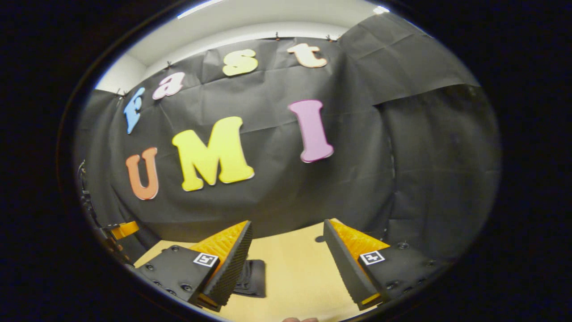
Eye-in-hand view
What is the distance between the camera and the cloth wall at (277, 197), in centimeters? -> The cloth wall at (277, 197) sits about 61 centimetres away.
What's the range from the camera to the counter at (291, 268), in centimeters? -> Looks like 38 centimetres.
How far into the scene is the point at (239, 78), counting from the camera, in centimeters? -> Roughly 62 centimetres from the viewpoint.
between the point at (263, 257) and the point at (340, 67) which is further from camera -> The point at (340, 67) is farther.
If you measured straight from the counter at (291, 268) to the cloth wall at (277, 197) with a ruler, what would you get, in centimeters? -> Straight line: 35 centimetres.
